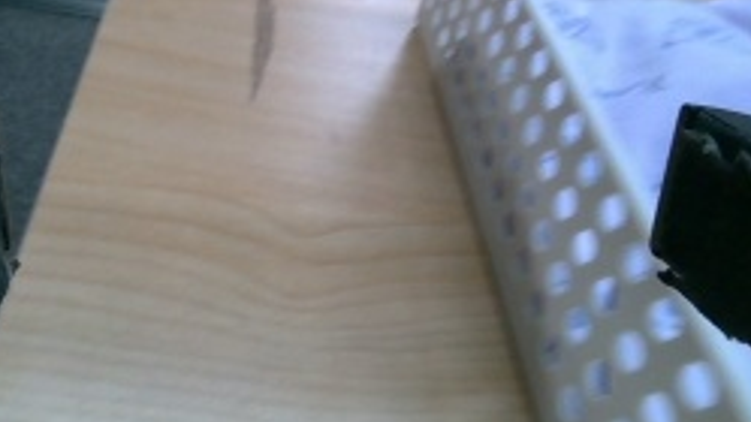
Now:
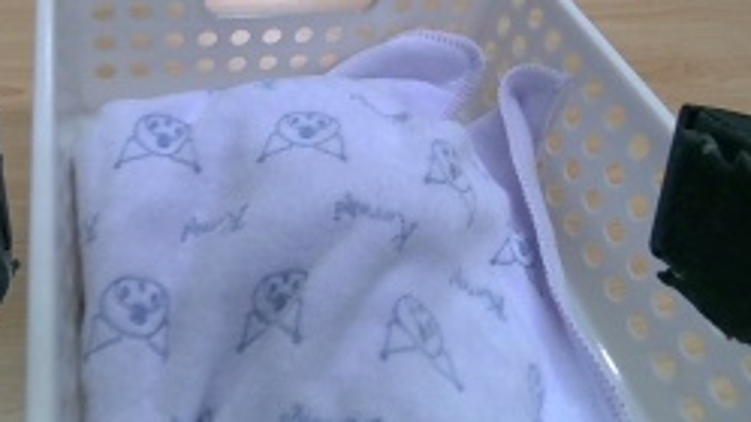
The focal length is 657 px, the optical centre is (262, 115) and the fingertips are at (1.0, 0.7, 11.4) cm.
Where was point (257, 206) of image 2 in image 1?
[675, 75]
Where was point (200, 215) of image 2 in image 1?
[604, 85]
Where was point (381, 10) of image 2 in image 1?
out of view
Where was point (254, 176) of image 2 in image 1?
[663, 56]
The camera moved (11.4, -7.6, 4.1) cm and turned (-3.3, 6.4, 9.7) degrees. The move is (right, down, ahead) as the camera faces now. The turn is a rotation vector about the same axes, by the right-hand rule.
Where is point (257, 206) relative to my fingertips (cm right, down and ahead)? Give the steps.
Same point in image 1: (675, 75)
Lens distortion: small
With the camera's turn undone = (675, 75) rotated by (3.3, -6.4, -9.7) degrees = (567, -19)
Shift in x = 567 - 257 = 310 px
Pixels from centre = 567 - 262 = 305 px
Depth = (focal length * move right - pixels from centre * move ahead) / shift = (657 * 11.4 - 305 * 4.1) / 310 = (7489.8 - 1250.5) / 310 = 6239.3 / 310 = 20.1 cm
Right of the camera = (x - centre x) * depth / focal length = (257 - 262) * 20.1 / 657 = -0.2 cm
Down from the camera = (y - centre y) * depth / focal length = (206 - 115) * 20.1 / 657 = 2.8 cm
Offset = (right, down, depth) - fingertips = (-0.2, 2.8, 20.1) - (1.0, 0.7, 11.4) = (-1.2, 2.1, 8.7) cm
Between the fingers? no
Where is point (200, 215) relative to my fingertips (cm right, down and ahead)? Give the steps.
Same point in image 1: (604, 85)
Lens distortion: small
With the camera's turn undone = (604, 85) rotated by (3.3, -6.4, -9.7) degrees = (505, 1)
Shift in x = 505 - 200 = 305 px
Pixels from centre = 505 - 262 = 243 px
Depth = (focal length * move right - pixels from centre * move ahead) / shift = (657 * 11.4 - 243 * 4.1) / 305 = (7489.8 - 996.3) / 305 = 6493.5 / 305 = 21.3 cm
Right of the camera = (x - centre x) * depth / focal length = (200 - 262) * 21.3 / 657 = -2.0 cm
Down from the camera = (y - centre y) * depth / focal length = (215 - 115) * 21.3 / 657 = 3.2 cm
Offset = (right, down, depth) - fingertips = (-2.0, 3.2, 21.3) - (1.0, 0.7, 11.4) = (-3.0, 2.5, 9.9) cm
Between the fingers? no
